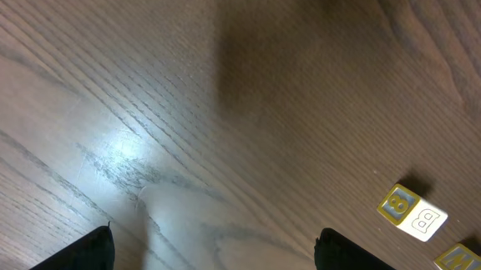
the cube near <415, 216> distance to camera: 0.209 m
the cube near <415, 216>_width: 0.028 m
